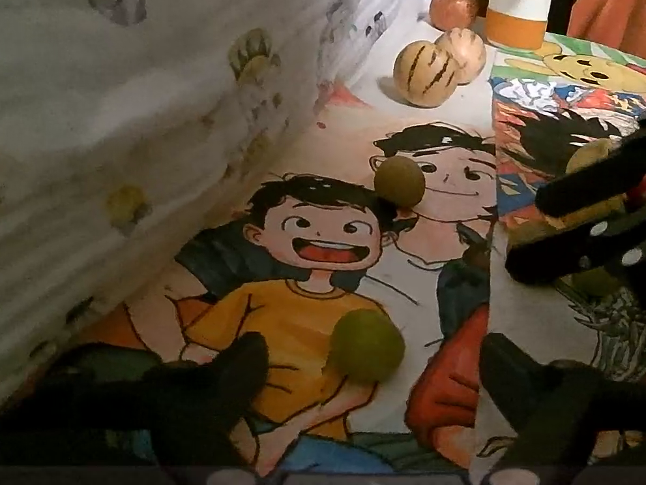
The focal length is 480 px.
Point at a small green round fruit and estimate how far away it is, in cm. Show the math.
Location: (366, 350)
Edges: (363, 383), (372, 309)
Size in the image = sqrt((372 - 363)**2 + (383 - 309)**2) = 75 px
Physical size ~ 2.6 cm
Depth = focal length * physical size / size in the image = 480 * 2.6 / 75 = 16.6 cm
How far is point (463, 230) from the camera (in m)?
0.247
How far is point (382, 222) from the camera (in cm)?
24.7
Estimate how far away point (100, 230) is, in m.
0.126
